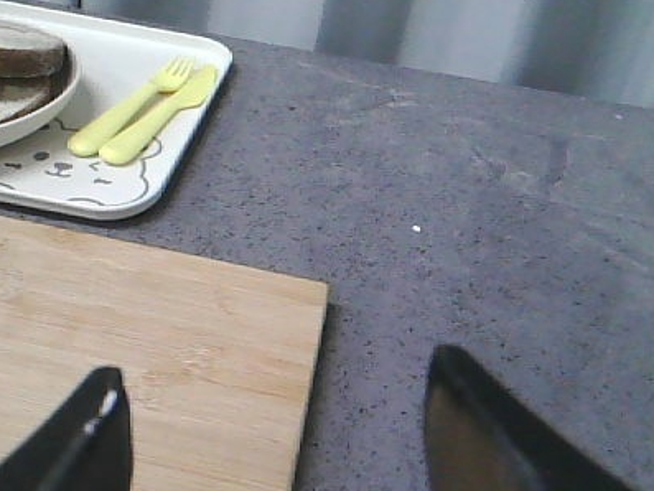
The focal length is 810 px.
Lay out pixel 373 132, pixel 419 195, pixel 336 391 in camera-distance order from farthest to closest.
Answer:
pixel 373 132 > pixel 419 195 > pixel 336 391

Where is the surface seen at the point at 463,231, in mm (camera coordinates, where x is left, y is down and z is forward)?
(-85, -9, 515)

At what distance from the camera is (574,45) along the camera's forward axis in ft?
2.406

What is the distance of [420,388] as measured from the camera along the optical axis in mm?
399

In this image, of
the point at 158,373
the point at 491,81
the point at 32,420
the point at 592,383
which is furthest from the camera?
the point at 491,81

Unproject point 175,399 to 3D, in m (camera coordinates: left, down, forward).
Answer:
(0.065, 0.065, 0.347)

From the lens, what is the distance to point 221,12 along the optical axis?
0.757 m

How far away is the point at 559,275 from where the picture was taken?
0.493m

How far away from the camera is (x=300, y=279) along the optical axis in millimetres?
424

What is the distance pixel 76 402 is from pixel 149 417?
0.812 feet

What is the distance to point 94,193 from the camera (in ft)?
1.577

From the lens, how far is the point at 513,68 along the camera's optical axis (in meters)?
0.729

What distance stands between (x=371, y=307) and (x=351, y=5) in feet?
1.214

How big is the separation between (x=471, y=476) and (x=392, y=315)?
13.62 inches

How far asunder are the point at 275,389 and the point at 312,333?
42mm

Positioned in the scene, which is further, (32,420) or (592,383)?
(592,383)

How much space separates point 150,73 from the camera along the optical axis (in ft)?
2.028

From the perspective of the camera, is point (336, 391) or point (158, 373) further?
point (336, 391)

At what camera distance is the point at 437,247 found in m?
0.498

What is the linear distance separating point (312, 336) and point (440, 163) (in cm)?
23.3

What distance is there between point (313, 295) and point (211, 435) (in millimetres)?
104

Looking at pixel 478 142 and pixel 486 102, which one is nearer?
pixel 478 142

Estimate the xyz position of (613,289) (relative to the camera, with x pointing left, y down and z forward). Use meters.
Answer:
(-0.166, 0.025, 0.490)
